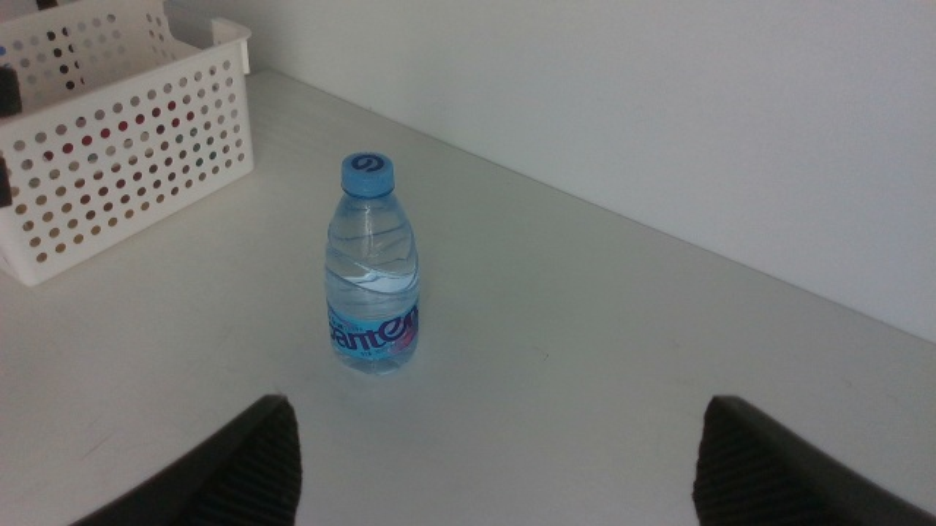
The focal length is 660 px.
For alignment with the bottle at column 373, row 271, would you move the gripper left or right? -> left
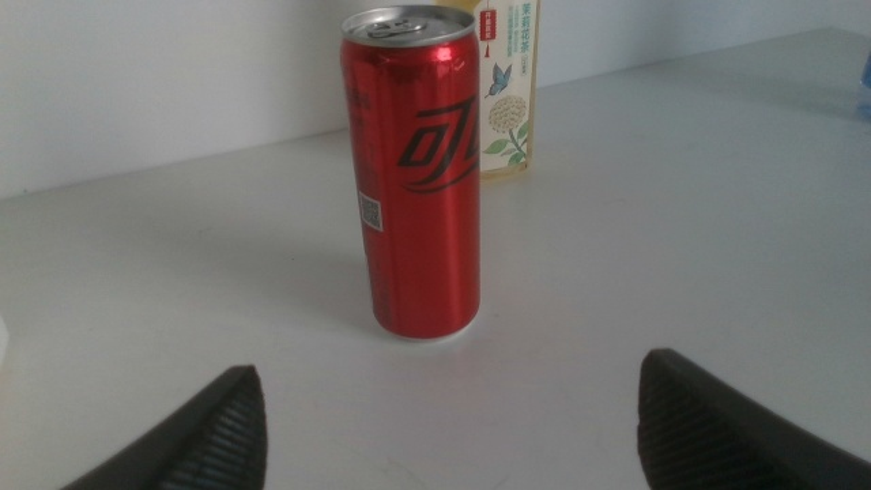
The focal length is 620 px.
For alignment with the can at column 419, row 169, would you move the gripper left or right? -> left
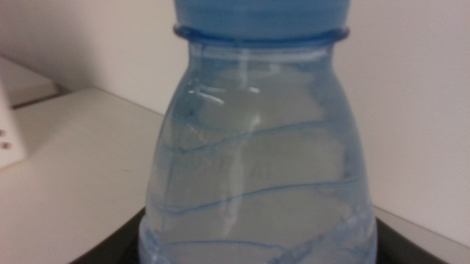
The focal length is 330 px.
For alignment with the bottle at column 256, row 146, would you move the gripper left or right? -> right
